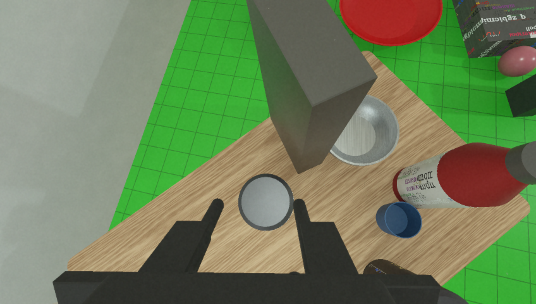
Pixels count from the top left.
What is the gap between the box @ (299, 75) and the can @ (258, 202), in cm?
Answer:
3.1
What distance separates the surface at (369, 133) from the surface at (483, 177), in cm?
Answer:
16.9
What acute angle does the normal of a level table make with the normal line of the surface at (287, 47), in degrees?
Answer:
0
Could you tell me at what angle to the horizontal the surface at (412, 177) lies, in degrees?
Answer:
90
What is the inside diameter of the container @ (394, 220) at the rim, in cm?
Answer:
4.2
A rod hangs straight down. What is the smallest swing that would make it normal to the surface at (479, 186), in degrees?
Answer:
64
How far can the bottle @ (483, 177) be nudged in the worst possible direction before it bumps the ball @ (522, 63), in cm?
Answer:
19.1
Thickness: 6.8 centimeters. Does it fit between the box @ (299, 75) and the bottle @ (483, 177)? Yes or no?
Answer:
yes
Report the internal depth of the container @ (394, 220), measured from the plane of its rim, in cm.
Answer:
3.2
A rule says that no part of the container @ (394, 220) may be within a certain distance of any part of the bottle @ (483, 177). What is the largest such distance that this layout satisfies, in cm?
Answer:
0.5
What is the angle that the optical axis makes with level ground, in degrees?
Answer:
75
